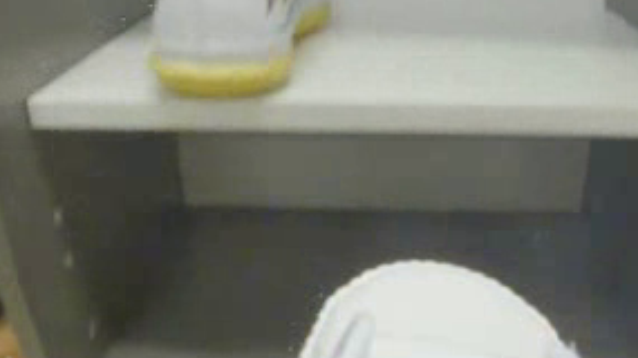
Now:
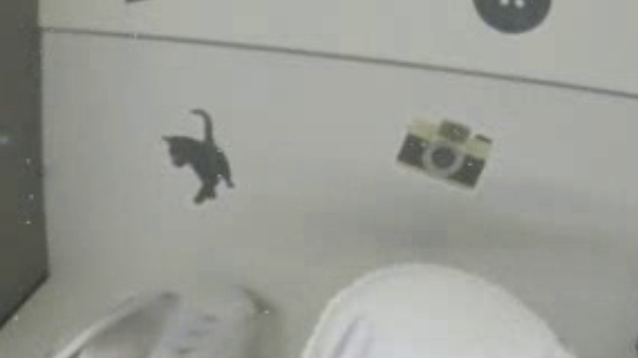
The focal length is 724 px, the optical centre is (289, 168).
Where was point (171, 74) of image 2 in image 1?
out of view
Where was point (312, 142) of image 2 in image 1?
out of view
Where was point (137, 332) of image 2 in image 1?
out of view
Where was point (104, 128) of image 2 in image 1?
out of view
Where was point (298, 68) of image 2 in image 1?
out of view
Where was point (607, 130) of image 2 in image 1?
out of view
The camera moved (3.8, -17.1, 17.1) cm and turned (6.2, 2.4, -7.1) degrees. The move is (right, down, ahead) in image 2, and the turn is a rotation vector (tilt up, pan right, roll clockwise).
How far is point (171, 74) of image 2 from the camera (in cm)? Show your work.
Same point in image 1: out of view, so can't triangulate
Estimated depth ≈ 32.7 cm
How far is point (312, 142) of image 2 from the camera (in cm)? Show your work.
Same point in image 1: out of view, so can't triangulate
Estimated depth ≈ 32.9 cm
